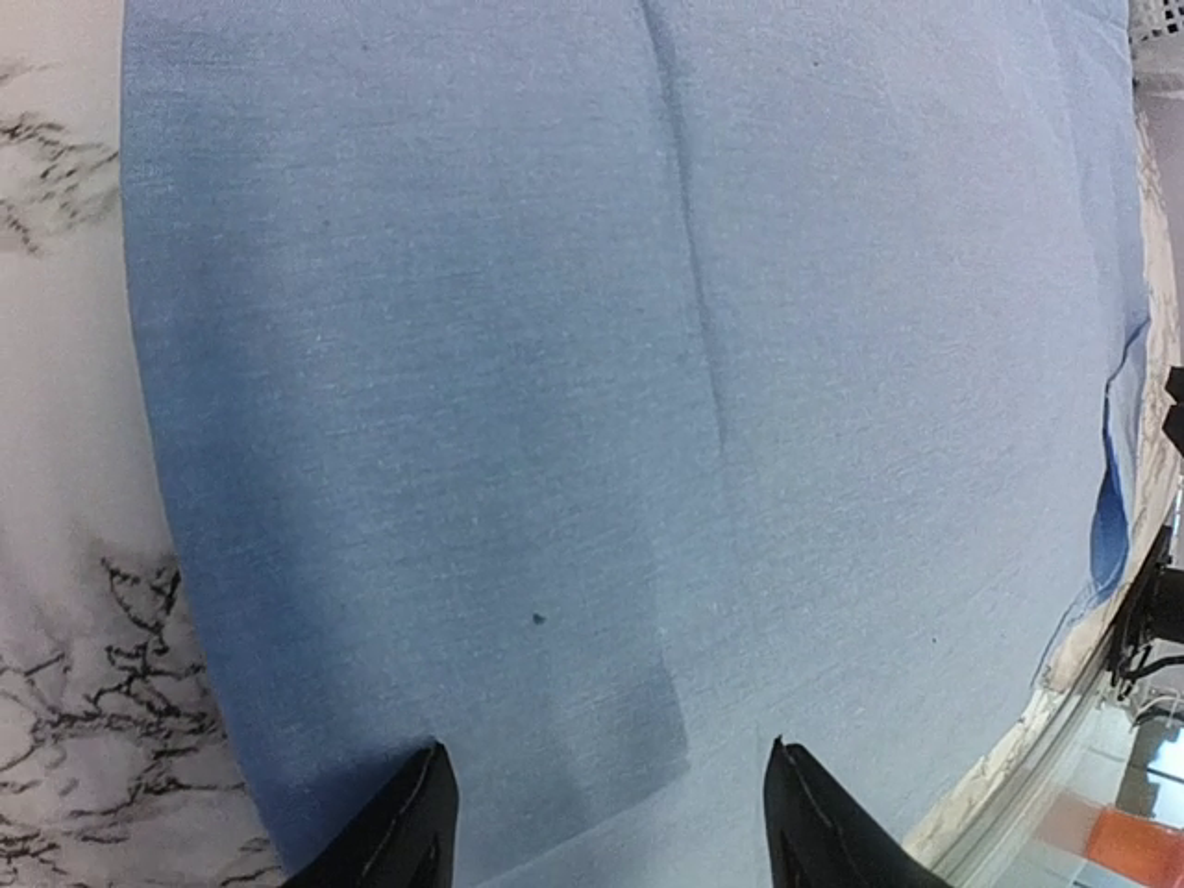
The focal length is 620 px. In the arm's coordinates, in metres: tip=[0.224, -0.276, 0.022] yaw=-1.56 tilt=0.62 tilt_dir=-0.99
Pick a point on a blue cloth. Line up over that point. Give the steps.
Blue cloth: at (611, 370)
Where the gripper would land: (565, 738)
Offset right in the picture ≈ 0.012 m
Offset up in the picture ≈ 0.065 m
Picture right, in the arm's axes = (cos(yaw), sin(yaw)) = (cos(-1.56), sin(-1.56)) = (0.011, -1.000)
Picture up, in the arm's axes = (-sin(yaw), cos(yaw)) = (1.000, 0.011)
Move = offset right * picture right + offset up * picture up = 0.012 * (0.011, -1.000) + 0.065 * (1.000, 0.011) = (0.065, -0.011) m
Target = tip + move = (0.224, -0.276) + (0.065, -0.011) = (0.289, -0.287) m
Length of the move = sqrt(0.065^2 + (-0.011)^2) = 0.066 m
Lined up before moving (within 0.02 m)? 0.066 >= 0.02, so no
